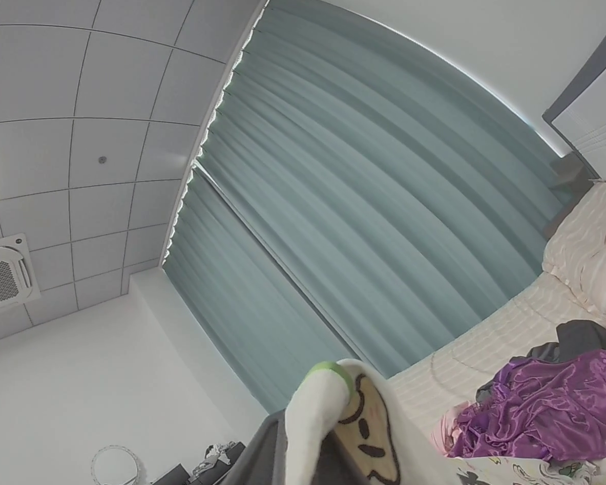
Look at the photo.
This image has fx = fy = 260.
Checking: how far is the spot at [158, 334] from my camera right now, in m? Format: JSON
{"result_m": 2.777}
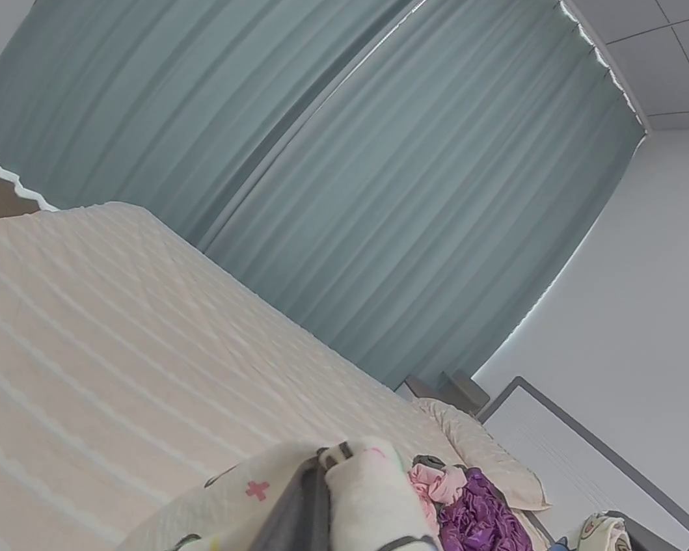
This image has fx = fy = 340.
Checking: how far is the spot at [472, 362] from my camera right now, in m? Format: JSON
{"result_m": 2.039}
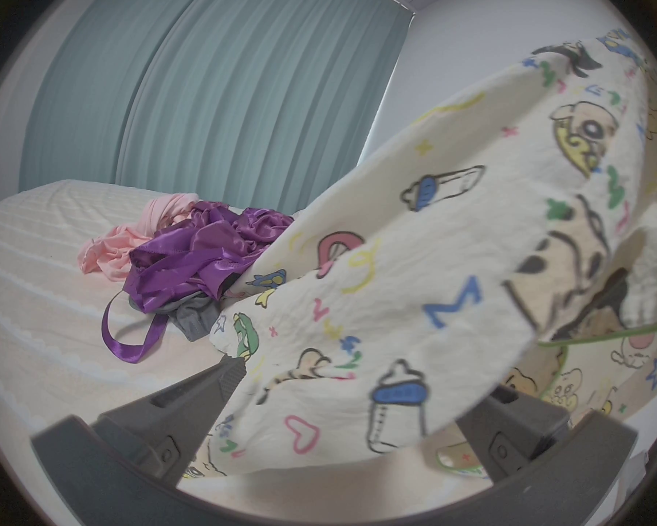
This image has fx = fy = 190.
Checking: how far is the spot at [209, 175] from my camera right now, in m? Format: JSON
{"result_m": 1.108}
